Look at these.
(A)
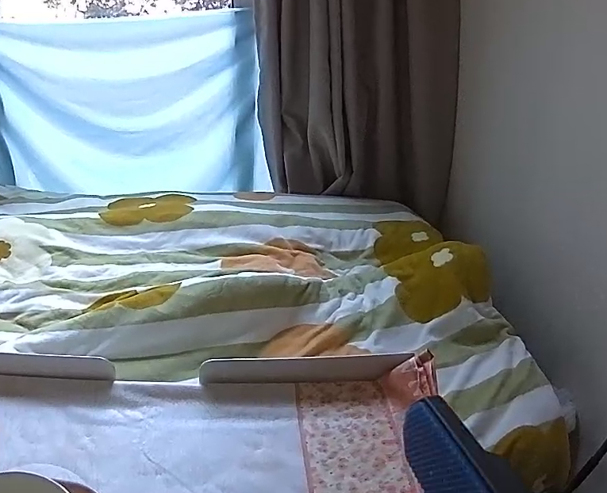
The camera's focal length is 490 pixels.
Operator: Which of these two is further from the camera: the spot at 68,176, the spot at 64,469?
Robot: the spot at 68,176
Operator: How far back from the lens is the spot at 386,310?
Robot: roughly 99.7 cm
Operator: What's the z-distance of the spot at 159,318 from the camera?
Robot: roughly 86.4 cm
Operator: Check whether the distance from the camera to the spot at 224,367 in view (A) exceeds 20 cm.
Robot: yes
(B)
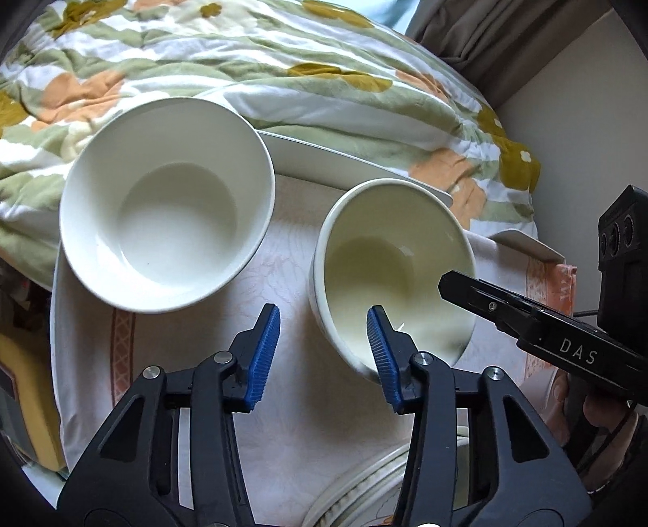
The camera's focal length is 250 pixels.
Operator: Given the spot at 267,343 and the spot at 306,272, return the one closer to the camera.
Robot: the spot at 267,343
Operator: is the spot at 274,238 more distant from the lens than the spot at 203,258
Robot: yes
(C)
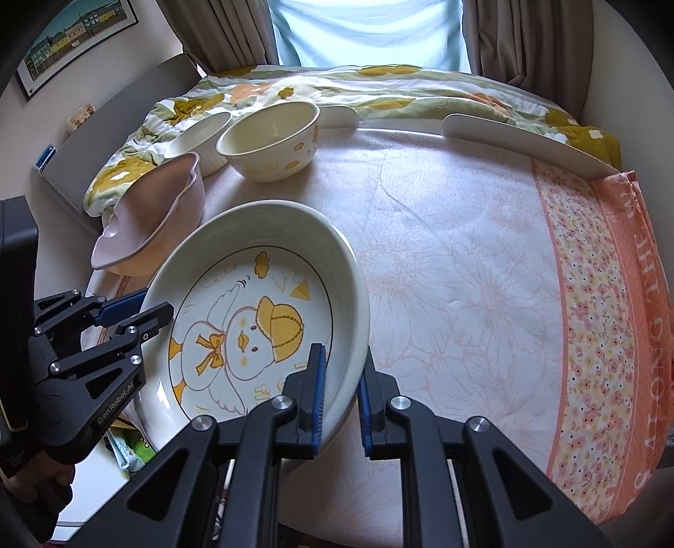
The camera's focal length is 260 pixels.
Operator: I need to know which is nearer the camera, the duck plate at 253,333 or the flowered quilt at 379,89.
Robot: the duck plate
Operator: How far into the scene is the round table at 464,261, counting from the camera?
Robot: roughly 18.1 cm
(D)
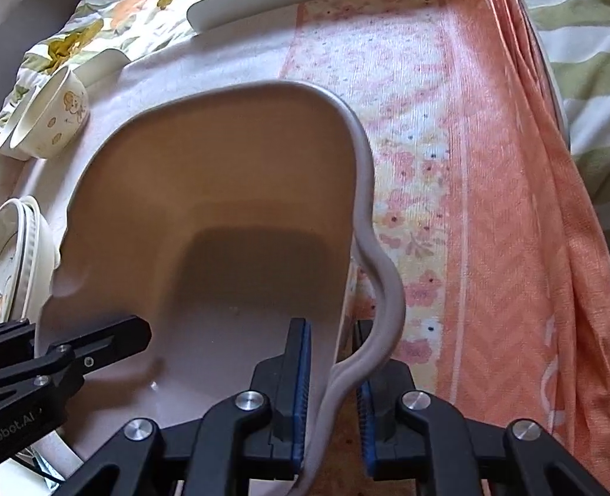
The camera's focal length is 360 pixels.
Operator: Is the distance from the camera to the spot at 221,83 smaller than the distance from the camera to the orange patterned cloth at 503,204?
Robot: no
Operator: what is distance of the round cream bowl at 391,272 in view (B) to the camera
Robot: roughly 17.3 cm
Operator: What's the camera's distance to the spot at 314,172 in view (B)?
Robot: roughly 16.9 cm
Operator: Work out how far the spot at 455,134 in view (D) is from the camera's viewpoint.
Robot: roughly 15.6 cm
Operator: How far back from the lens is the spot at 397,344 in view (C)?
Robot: roughly 16.2 cm
